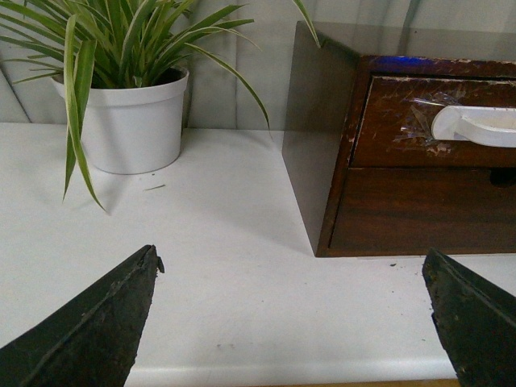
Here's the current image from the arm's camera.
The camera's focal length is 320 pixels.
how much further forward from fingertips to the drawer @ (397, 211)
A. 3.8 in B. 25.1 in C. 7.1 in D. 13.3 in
C.
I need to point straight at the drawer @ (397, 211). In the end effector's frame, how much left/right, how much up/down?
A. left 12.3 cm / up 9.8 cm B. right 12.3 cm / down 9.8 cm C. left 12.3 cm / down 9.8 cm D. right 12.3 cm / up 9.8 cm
B.
